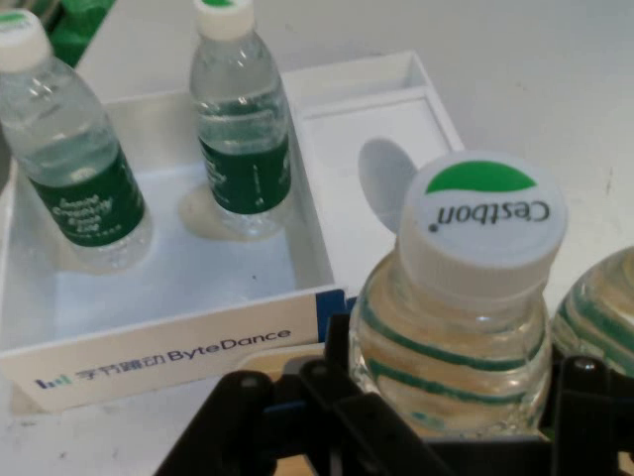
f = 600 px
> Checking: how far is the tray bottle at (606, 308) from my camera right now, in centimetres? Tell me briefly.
The estimated depth of the tray bottle at (606, 308) from the camera is 27.3 centimetres.
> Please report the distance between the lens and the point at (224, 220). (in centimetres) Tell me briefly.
Relative to the camera, the point at (224, 220) sits at a depth of 45.1 centimetres.
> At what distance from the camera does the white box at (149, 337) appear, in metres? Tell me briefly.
In camera coordinates, the white box at (149, 337) has a depth of 0.333 metres.
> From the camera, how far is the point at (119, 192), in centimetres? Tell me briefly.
In camera coordinates, the point at (119, 192) has a depth of 38.9 centimetres.
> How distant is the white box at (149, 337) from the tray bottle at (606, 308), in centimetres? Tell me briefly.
From the tray bottle at (606, 308) to the white box at (149, 337) it is 23.3 centimetres.
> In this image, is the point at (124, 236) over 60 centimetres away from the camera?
No
